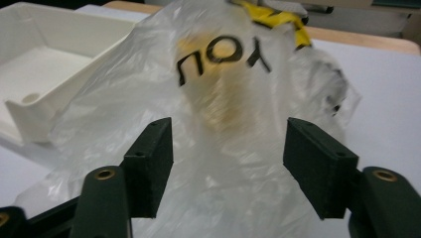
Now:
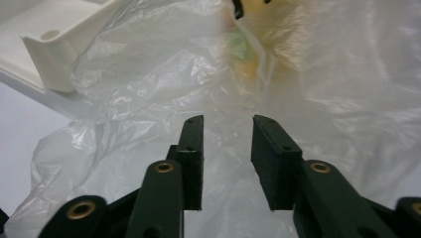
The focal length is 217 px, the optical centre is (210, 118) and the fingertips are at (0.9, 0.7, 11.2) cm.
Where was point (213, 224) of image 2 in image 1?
out of view
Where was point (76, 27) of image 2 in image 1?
[55, 90]
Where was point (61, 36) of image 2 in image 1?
[40, 99]
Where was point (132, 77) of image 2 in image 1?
[102, 133]
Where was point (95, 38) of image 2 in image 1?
[70, 103]
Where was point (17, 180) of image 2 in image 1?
out of view
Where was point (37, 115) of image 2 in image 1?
[15, 169]
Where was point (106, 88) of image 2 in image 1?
[79, 144]
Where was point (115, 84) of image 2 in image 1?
[87, 141]
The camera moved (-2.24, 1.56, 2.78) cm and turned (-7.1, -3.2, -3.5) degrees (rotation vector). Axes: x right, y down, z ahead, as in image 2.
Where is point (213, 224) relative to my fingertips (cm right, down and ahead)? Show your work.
In image 1: out of view, so can't triangulate
Estimated depth: about 14.7 cm
Right of the camera = (x - centre x) * depth / focal length = (213 - 210) * 14.7 / 217 = 0.2 cm
Down from the camera = (y - centre y) * depth / focal length = (224 - 118) * 14.7 / 217 = 7.2 cm
Offset = (right, down, depth) - fingertips = (0.2, 7.2, 14.7) - (0.9, 0.7, 11.2) = (-0.7, 6.5, 3.5) cm
If I closed now, would that point be between the fingertips? no
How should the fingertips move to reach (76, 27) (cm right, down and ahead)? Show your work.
In image 1: (55, 90)
Lens distortion: small
With the camera's turn undone = (55, 90) rotated by (7.1, 3.2, 3.5) degrees = (72, 55)
Disparity in y = 55 - 27 = 28 px
Pixels from centre = 55 - 118 = -63 px
Depth = (focal length * move down - pixels from centre * move ahead) / disparity = (217 * 1.56 - (-63) * 2.78) / 28 = (338.52 - (-175.14)) / 28 = 513.66 / 28 = 18.3 cm
Right of the camera: about -11.3 cm
Down from the camera: about -7.9 cm
Offset = (right, down, depth) - fingertips = (-11.3, -7.9, 18.3) - (0.9, 0.7, 11.2) = (-12.2, -8.6, 7.1) cm
If I closed now, would that point be between the fingertips? no
